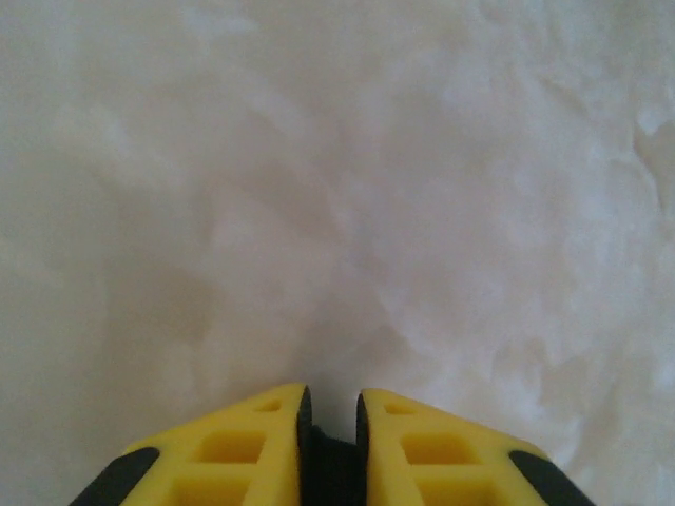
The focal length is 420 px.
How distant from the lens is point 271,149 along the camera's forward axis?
0.091 metres

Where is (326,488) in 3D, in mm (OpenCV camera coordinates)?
(-1, 49, 87)

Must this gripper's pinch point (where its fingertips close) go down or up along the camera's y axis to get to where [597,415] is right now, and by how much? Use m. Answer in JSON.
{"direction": "down", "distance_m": 0.020}

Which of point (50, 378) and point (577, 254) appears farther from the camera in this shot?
point (577, 254)

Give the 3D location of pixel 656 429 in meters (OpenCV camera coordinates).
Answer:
(0.122, 0.065, 0.154)

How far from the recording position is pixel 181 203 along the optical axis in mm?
84

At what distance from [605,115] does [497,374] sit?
0.094m

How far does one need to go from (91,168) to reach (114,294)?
24 mm

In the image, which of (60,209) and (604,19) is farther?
(604,19)

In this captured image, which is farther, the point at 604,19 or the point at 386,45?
the point at 604,19

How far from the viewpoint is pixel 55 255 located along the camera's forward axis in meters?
0.075

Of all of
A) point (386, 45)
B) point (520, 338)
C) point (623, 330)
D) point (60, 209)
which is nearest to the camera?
point (60, 209)

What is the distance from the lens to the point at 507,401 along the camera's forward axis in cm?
12.2

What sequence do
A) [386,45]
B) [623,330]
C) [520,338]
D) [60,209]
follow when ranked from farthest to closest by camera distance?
1. [623,330]
2. [520,338]
3. [386,45]
4. [60,209]

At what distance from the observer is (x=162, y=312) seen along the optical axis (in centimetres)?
8.3

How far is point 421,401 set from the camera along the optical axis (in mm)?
109

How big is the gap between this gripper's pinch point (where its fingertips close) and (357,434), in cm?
0.9

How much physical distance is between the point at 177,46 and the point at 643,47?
15.6cm

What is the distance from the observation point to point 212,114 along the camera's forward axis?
8.6 cm

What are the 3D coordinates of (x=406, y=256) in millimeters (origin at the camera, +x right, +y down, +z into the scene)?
(19, 0, 106)

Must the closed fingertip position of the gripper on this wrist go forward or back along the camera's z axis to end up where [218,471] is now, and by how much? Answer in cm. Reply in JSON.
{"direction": "back", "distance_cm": 3.4}

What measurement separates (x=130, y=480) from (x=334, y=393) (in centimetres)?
5.1

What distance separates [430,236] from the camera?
109 mm

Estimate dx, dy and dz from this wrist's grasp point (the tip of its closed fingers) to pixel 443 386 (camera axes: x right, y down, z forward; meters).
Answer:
(0.030, 0.001, 0.018)

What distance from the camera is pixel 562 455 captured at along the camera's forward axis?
133 mm

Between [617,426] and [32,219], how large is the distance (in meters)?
0.182

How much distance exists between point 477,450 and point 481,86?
0.094 metres
